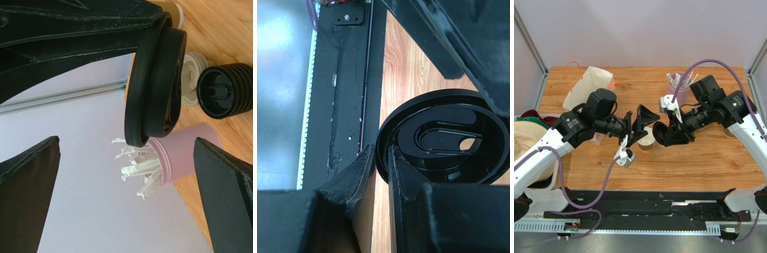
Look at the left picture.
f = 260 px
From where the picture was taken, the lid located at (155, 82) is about 5 inches away.
